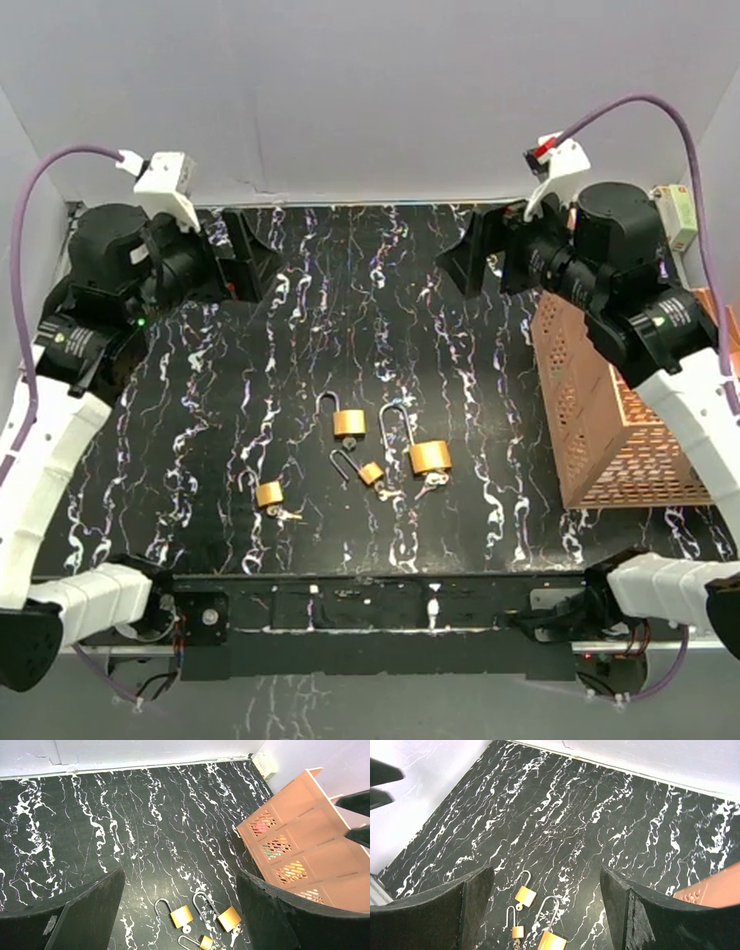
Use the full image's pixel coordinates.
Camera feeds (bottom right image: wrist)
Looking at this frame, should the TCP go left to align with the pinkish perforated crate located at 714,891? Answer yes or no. no
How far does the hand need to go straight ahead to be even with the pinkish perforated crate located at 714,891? That'd be 31 millimeters.
